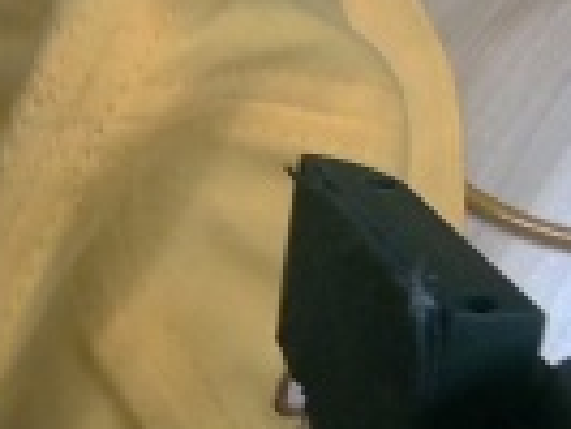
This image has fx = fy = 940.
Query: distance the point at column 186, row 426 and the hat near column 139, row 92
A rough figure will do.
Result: I'd say 6 centimetres.
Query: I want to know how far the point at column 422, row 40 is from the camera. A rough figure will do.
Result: Somewhere near 27 centimetres.
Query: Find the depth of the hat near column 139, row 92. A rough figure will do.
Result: Estimated at 16 centimetres.
